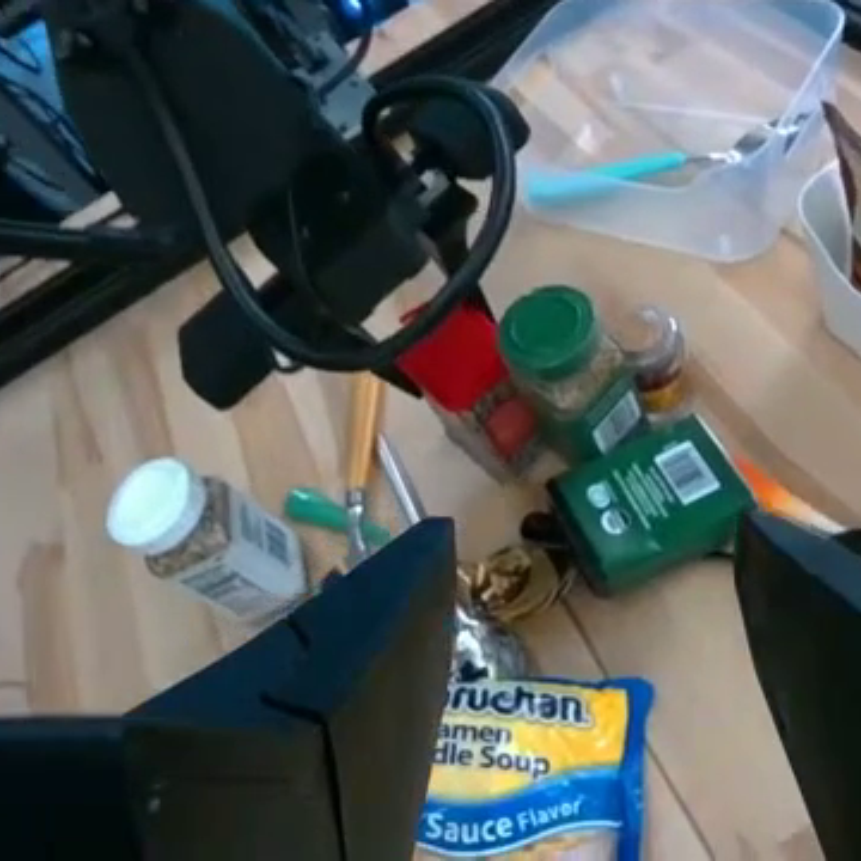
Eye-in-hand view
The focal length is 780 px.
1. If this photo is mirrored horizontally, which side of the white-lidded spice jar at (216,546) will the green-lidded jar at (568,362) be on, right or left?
left
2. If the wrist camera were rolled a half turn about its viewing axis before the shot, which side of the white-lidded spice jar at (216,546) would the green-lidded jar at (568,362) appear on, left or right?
left
